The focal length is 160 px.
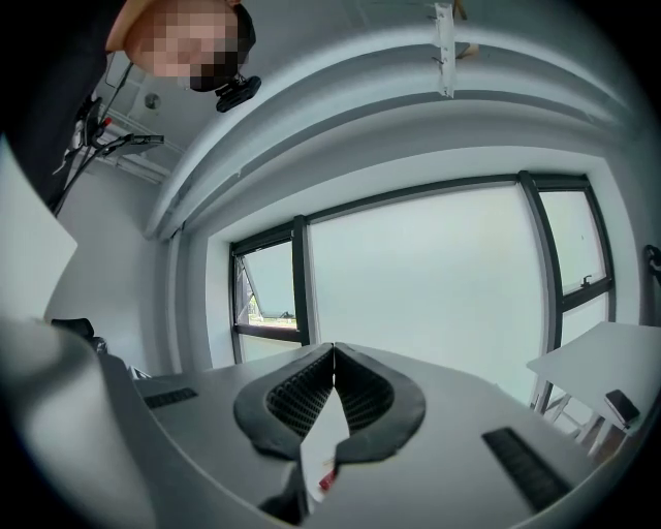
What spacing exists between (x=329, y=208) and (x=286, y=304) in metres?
0.934

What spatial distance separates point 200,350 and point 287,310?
103.3 cm

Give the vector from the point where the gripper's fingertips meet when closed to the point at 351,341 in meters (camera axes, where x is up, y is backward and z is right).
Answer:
(-0.458, -0.862, 0.138)

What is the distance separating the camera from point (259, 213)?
1017 millimetres

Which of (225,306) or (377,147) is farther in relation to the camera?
(225,306)

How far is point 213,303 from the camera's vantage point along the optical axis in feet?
4.016

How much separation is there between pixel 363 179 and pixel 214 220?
4.494 ft

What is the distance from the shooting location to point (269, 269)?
1.411 metres

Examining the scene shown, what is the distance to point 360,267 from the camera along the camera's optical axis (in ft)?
3.275

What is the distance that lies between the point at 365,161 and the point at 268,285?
1320 millimetres

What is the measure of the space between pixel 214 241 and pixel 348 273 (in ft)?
4.351

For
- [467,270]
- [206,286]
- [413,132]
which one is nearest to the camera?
[413,132]

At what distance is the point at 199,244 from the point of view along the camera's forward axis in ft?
4.397

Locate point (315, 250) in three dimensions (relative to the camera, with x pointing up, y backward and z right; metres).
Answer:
(0.104, -1.149, -0.121)

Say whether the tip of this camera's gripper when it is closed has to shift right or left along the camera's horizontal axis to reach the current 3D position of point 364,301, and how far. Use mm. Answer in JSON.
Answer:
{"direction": "right", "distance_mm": 212}

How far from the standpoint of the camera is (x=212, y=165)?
0.745 meters

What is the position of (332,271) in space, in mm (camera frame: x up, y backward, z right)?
(-47, -1077, 2)

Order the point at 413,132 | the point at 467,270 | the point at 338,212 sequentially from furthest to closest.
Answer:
1. the point at 338,212
2. the point at 467,270
3. the point at 413,132

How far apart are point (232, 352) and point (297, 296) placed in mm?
1029

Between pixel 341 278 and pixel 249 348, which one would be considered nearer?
pixel 341 278

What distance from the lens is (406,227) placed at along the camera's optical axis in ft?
2.966

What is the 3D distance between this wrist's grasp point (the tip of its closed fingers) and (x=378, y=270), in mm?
894

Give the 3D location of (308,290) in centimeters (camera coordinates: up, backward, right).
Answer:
(-18.5, -107.7, -16.5)

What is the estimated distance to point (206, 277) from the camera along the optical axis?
1.200 metres

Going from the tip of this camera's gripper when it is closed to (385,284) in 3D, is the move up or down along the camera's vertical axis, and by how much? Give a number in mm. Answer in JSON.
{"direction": "down", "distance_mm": 70}

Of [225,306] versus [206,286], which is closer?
[206,286]

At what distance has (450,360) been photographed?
0.706m
